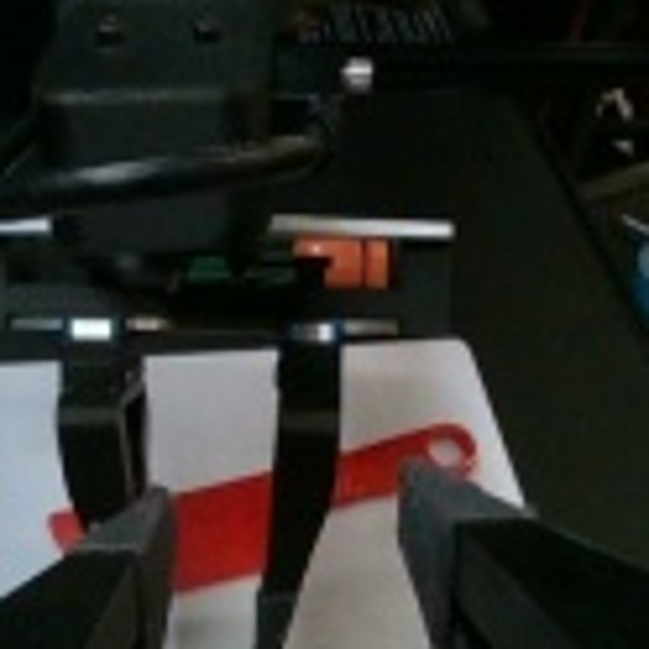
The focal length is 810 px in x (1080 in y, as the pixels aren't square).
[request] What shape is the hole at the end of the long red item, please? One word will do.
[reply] Round
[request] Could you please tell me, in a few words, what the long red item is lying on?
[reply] On the white board
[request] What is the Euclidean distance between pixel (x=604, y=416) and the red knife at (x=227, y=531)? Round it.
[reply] 0.17 m
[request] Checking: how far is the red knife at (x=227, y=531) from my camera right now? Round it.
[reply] 0.30 m
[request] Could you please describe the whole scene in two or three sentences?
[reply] A long, flat red item with a hole at one end lies on a white board with a rounded corner, on a dark surface. Black and grey gripper parts reach in from the bottom of the view, and black machinery with metal rods and an orange part sits behind the board. The picture is dim and rather blurry.
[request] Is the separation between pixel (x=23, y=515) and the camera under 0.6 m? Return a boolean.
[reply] true
